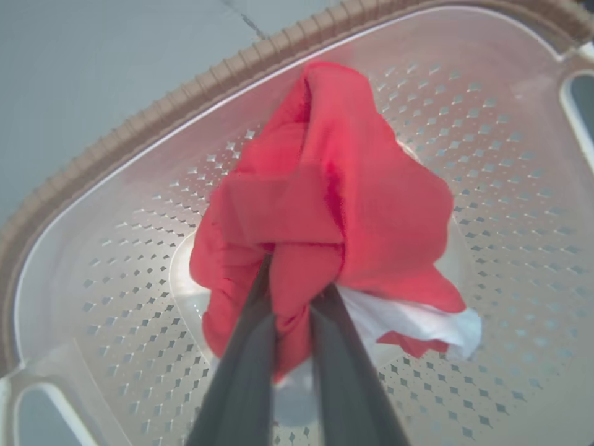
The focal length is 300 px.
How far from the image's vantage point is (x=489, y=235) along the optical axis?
19.0cm

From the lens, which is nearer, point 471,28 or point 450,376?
point 471,28

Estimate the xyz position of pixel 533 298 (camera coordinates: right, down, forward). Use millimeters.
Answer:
(138, 44, 169)

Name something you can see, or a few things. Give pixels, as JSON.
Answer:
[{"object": "cream perforated plastic basket", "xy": [152, 134]}, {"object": "soft bright red fabric clothing", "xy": [331, 186]}]

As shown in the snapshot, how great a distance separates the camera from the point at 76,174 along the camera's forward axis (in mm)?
161

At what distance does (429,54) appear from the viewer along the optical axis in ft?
0.546

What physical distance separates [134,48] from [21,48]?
11.1 centimetres

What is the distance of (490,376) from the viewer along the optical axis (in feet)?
0.559

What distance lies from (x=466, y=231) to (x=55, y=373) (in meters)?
0.265

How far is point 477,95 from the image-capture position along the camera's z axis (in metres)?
0.168

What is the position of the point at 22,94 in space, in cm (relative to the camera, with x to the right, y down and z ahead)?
(-26.5, -12.5, 28.8)

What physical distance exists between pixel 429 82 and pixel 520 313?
0.482ft

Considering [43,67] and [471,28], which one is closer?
[471,28]

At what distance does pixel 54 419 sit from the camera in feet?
0.921

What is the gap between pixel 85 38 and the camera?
11.44 inches

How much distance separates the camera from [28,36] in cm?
28.7

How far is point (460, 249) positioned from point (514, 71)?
11.0cm

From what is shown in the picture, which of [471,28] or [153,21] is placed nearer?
[471,28]
